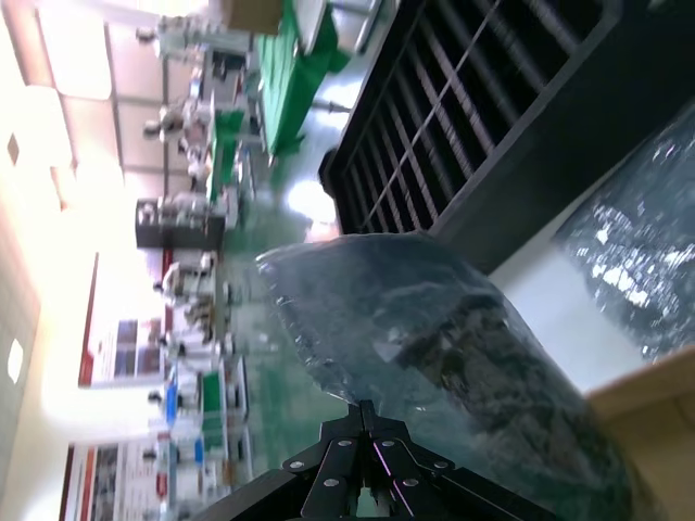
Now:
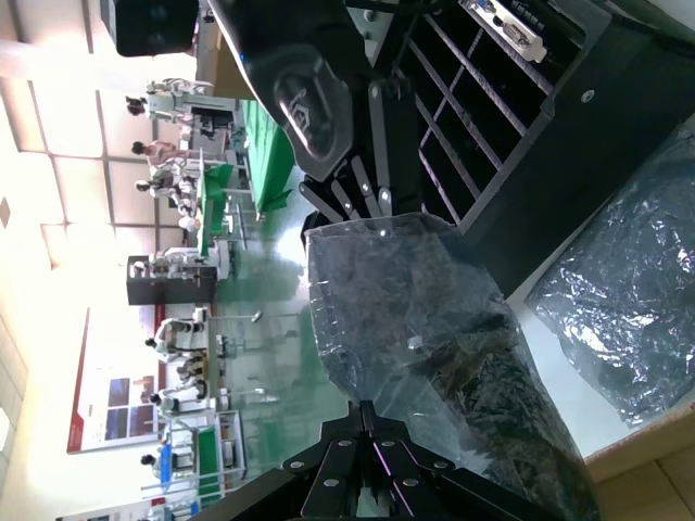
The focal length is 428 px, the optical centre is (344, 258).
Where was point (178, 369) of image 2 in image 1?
[185, 314]
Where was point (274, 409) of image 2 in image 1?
[276, 357]
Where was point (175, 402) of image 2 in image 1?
[181, 345]
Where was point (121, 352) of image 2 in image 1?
[129, 294]
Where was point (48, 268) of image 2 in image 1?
[57, 208]
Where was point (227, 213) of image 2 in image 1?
[237, 161]
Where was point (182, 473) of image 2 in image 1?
[187, 412]
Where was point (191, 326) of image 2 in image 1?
[198, 272]
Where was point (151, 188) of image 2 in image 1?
[161, 131]
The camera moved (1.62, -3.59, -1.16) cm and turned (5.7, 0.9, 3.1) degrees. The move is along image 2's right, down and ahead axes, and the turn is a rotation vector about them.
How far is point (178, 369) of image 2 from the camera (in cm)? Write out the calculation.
In image 1: (185, 314)
Lens distortion: small
Without the rotation = (185, 314) rotated by (-5.7, -0.9, -3.1) degrees = (179, 367)
Parallax in y = 367 - 369 = -2 px, too small to triangulate
Depth: about 488.3 cm
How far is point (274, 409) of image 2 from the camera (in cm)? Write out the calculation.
In image 1: (276, 357)
Lens distortion: small
Without the rotation = (276, 357) rotated by (-5.7, -0.9, -3.1) degrees = (274, 407)
Parallax in y = 407 - 409 = -2 px, too small to triangulate
Depth: about 482.5 cm
